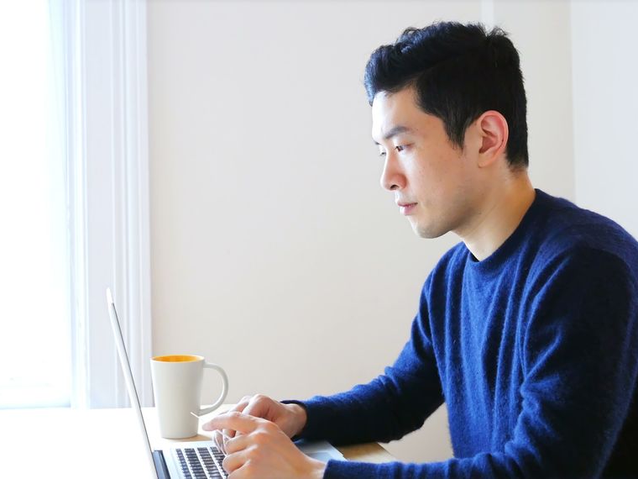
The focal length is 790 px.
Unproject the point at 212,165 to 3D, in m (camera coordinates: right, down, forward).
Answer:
(-0.28, -0.19, 2.06)

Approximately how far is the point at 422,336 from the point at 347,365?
0.83 m

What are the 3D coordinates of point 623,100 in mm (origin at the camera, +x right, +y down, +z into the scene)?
(788, -360, 2048)

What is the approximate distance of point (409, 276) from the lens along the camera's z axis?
7.09ft

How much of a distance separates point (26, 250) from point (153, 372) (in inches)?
38.8

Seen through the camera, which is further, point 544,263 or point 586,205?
point 586,205

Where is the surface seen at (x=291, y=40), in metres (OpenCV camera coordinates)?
(-0.07, -0.53, 2.10)

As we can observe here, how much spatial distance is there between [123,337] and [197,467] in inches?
39.8

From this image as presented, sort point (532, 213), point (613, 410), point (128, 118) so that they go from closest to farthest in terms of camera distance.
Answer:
point (613, 410) < point (532, 213) < point (128, 118)

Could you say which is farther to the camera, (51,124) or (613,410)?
(51,124)

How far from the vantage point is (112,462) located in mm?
1107

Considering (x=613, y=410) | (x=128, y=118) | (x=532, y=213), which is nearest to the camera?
(x=613, y=410)

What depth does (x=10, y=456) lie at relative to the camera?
1.13 meters

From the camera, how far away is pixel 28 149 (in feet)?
6.76

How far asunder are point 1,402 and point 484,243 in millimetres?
1458

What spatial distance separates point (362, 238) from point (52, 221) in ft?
2.65

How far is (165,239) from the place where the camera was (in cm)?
203

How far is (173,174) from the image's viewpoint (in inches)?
80.3

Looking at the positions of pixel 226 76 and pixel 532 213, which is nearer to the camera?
pixel 532 213

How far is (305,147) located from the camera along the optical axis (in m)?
2.10

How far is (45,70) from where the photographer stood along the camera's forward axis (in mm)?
2017

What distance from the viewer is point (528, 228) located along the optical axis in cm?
108

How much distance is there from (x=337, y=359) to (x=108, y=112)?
2.86ft
